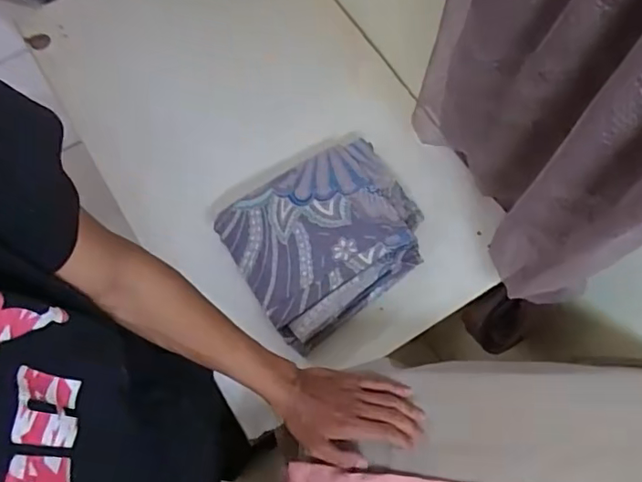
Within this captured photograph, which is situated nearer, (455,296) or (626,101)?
(626,101)

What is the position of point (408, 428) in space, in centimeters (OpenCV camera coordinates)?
(9.5, 20.4, 60.1)

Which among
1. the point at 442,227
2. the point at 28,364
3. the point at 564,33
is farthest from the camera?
the point at 442,227

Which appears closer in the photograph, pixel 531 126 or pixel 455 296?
pixel 531 126

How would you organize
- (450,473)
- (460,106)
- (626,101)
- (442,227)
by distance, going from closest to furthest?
(626,101) → (450,473) → (460,106) → (442,227)

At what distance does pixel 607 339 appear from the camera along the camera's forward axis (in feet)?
2.652

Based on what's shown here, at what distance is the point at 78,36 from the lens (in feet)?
2.994

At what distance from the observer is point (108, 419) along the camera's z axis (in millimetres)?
421

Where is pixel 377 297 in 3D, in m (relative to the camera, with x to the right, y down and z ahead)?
(0.080, 0.079, 0.780)

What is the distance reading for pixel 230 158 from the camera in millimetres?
897

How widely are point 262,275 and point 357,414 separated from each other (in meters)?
0.265

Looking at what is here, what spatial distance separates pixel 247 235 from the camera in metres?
0.774

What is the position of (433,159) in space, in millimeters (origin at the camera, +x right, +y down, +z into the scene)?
(169, -123, 831)

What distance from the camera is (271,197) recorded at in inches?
31.38

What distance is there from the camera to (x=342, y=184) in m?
0.805

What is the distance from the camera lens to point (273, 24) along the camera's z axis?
86.8 cm

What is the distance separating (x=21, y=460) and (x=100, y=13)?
80.6 centimetres

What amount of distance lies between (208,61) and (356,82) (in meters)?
0.237

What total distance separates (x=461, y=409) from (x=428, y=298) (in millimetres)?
201

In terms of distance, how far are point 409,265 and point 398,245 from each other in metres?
0.036

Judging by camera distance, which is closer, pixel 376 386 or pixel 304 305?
pixel 376 386

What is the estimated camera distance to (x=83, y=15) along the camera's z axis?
0.918 m

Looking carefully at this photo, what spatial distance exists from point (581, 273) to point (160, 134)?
0.650 metres
